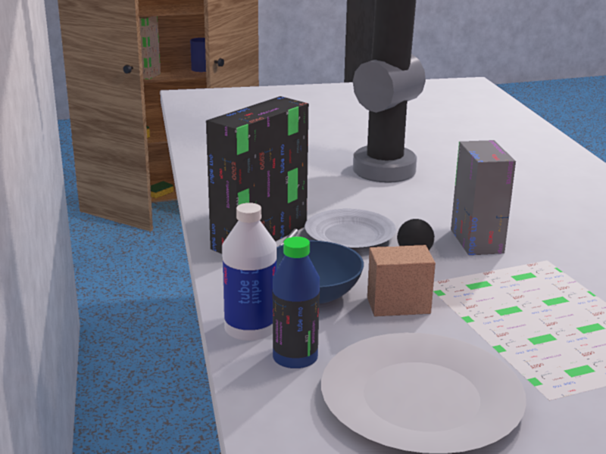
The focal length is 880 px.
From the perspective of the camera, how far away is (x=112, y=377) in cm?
214.4

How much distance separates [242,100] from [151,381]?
71.4 centimetres

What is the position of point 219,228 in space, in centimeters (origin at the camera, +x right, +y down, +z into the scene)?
(-12.6, 0.3, 131.9)

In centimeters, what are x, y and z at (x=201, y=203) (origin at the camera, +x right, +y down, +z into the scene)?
(-17.5, -4.0, 150.7)

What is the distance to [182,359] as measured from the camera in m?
2.217

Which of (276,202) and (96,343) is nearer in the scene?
(276,202)

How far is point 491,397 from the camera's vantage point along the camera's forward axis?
99.9 centimetres

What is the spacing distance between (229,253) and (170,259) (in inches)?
65.74

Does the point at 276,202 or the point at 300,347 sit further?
the point at 276,202

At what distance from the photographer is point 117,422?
198.5 cm

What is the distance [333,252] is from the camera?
4.156 ft

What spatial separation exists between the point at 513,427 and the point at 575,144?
3.298 feet

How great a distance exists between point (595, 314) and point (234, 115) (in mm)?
578

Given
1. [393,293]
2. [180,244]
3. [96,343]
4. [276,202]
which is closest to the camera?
[393,293]

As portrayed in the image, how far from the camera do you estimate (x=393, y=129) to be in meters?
1.586

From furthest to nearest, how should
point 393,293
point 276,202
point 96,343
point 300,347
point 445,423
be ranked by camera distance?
point 96,343 → point 276,202 → point 393,293 → point 300,347 → point 445,423

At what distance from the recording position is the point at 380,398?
1.003 metres

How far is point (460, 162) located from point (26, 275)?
2.286 feet

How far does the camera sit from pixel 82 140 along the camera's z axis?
2.893 m

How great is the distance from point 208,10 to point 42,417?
1.565 meters

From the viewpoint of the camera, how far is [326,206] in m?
1.502

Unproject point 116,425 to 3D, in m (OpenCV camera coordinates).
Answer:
(-0.420, 0.448, 1.975)
